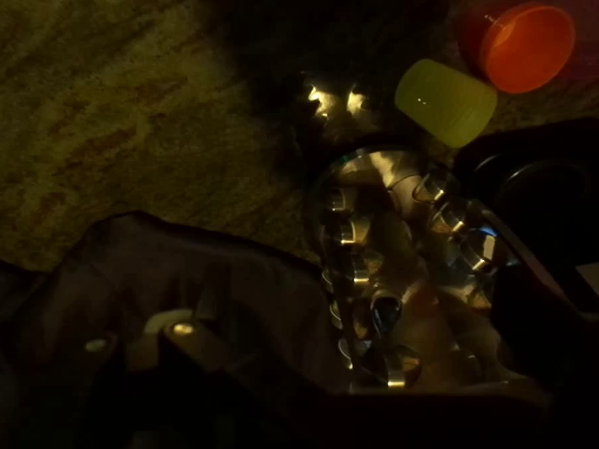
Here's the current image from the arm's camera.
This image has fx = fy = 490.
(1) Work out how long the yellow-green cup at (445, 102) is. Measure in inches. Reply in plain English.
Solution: The maximum extent of the yellow-green cup at (445, 102) is roughly 4.0 inches.
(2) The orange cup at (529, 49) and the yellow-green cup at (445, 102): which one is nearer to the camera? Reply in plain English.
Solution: From the camera's viewpoint, the closer of the orange cup at (529, 49) and the yellow-green cup at (445, 102) is the orange cup.
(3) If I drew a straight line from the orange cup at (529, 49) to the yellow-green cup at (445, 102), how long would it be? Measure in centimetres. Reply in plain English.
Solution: From the orange cup at (529, 49) to the yellow-green cup at (445, 102) it is 9.1 centimetres.
